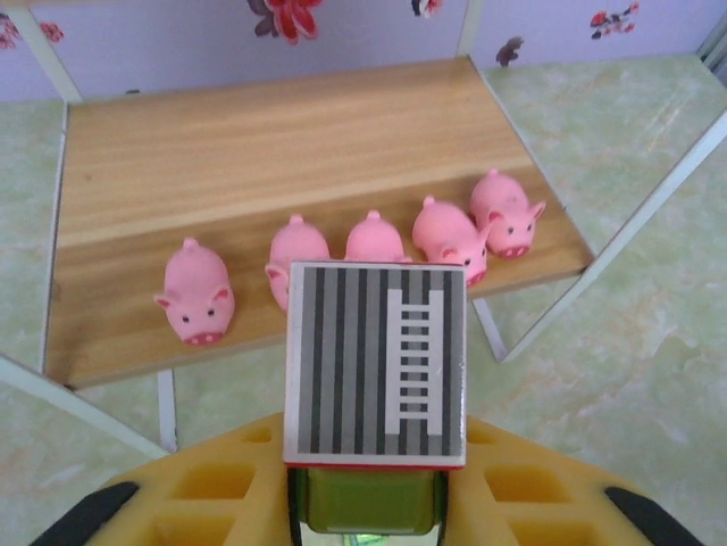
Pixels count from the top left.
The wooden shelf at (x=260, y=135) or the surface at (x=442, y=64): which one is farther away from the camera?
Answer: surface at (x=442, y=64)
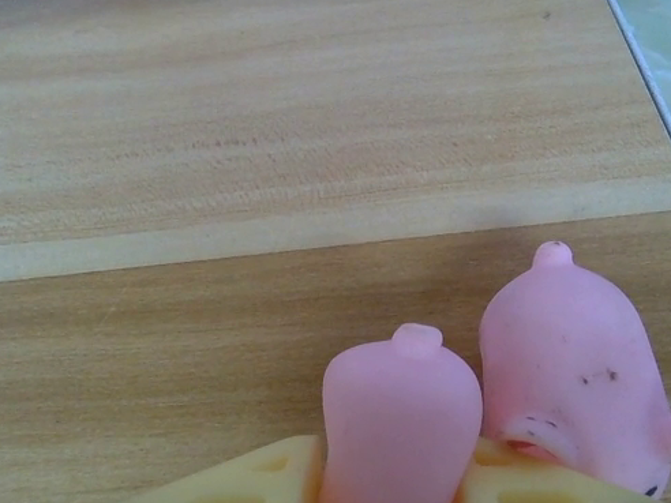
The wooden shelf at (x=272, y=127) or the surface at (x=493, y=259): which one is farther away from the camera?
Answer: wooden shelf at (x=272, y=127)
